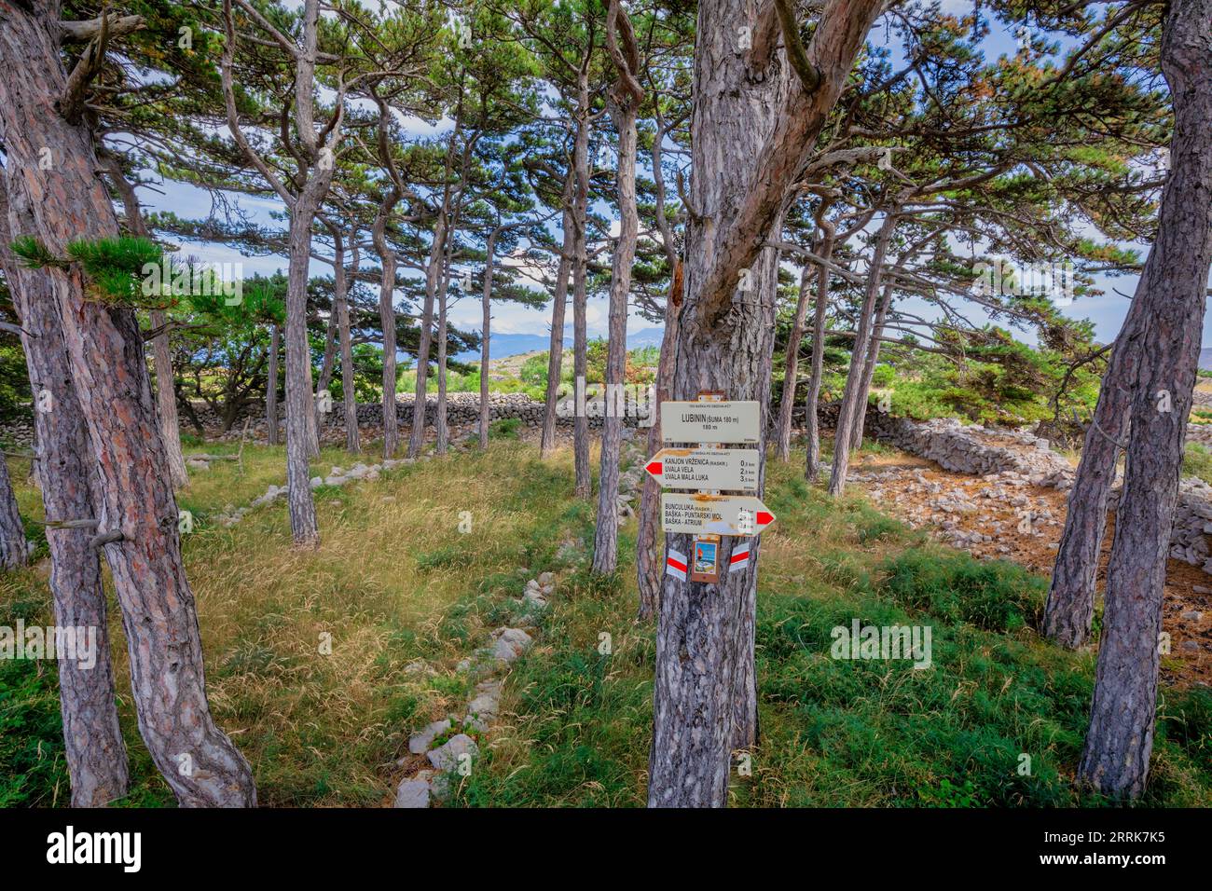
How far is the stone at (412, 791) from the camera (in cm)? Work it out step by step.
Edge pixels: (396, 789), (431, 789)
Physical span: about 23.0 cm
Span in the image = 431 - 396 = 35 px
Focal length: about 450 px
Depth = focal length * physical span / span in the image = 450 * 23.0 / 35 = 295.7 cm
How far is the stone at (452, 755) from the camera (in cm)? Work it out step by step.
Edge pixels: (432, 767), (475, 740)
Physical span: about 36.6 cm
Span in the image = sqrt((475 - 432)^2 + (767 - 740)^2) = 51 px
Depth = focal length * physical span / span in the image = 450 * 36.6 / 51 = 322.9 cm
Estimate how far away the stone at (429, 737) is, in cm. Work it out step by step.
Edge pixels: (410, 753), (447, 718)
Physical span: about 39.6 cm
Span in the image = sqrt((447 - 410)^2 + (753 - 718)^2) = 51 px
Depth = focal length * physical span / span in the image = 450 * 39.6 / 51 = 349.4 cm
